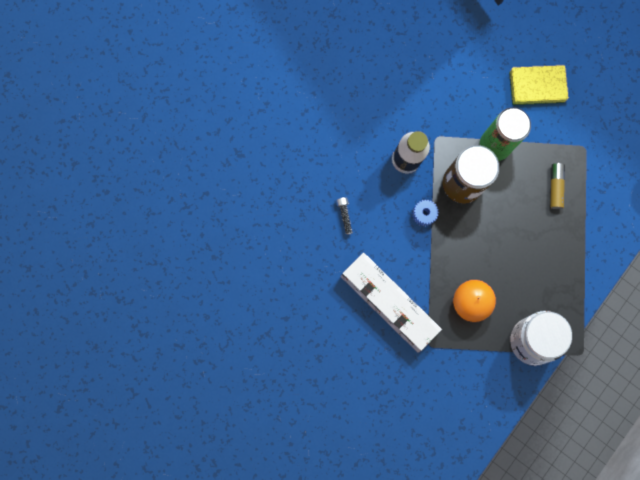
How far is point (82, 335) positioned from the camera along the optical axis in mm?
2015

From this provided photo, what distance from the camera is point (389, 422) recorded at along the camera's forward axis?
203.0cm

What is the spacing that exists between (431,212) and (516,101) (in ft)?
0.751

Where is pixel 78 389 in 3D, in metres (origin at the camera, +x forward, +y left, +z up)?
(2.001, 0.363, -0.225)

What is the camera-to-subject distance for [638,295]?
2979 mm

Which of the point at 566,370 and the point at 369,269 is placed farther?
the point at 566,370

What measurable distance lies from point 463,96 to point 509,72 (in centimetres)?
8.5

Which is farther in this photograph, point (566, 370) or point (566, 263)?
point (566, 370)

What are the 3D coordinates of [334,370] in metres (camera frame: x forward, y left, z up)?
(2.037, -0.022, -0.200)

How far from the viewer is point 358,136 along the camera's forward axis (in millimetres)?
2103

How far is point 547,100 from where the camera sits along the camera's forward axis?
6.942 ft

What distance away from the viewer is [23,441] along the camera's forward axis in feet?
6.501

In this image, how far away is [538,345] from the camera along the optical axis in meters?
1.967

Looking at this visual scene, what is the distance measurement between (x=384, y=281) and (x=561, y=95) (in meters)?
0.418

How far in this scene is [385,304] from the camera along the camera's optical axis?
2024 mm

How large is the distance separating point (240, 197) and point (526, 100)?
1.571 ft

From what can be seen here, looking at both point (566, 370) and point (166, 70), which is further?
point (566, 370)
